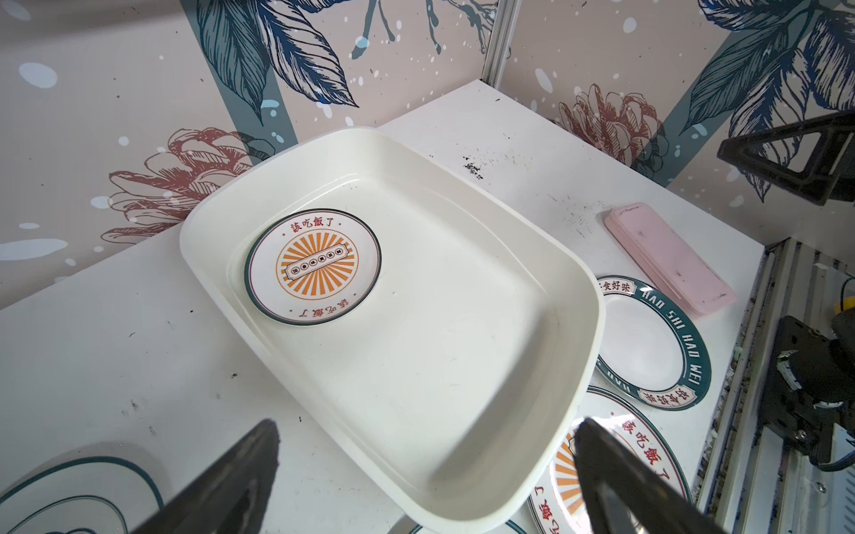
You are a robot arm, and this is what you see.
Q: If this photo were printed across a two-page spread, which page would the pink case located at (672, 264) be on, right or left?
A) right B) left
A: A
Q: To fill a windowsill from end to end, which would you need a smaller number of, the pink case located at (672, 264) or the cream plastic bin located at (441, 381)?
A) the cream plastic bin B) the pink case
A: A
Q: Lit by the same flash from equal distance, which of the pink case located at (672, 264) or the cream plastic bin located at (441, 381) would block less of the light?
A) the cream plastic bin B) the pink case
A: B
